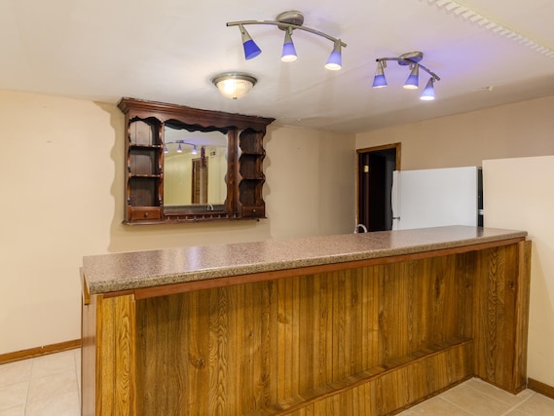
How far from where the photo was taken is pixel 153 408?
4.89ft

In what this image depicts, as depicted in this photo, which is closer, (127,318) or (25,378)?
(127,318)

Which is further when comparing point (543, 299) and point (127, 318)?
point (543, 299)

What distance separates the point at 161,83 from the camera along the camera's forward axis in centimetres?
264

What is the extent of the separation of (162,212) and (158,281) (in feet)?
7.39

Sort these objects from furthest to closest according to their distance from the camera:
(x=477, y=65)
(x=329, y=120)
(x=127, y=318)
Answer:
(x=329, y=120), (x=477, y=65), (x=127, y=318)

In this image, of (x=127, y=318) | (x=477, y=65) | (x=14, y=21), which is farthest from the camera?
(x=477, y=65)

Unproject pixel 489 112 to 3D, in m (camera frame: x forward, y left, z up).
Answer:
(3.43, -2.05, 0.92)

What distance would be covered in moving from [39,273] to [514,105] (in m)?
4.42

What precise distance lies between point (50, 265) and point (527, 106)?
4.37 m

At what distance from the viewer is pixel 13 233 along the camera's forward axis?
2.89m

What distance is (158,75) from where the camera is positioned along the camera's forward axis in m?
2.47

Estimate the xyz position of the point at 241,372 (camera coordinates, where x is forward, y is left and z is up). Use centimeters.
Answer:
(171, 17, -79)

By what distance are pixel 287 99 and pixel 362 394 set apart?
2.31 metres

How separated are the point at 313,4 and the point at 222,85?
1063 mm

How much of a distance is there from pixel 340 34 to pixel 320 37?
0.34ft

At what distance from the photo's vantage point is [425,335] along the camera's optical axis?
2.46 metres

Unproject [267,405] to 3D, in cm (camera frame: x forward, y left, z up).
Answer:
(178, 5, -99)

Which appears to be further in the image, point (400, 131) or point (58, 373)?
point (400, 131)

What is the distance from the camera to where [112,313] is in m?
1.11

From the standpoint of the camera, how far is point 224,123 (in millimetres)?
3586

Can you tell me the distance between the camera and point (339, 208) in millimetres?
4760

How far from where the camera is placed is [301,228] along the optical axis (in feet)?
14.4
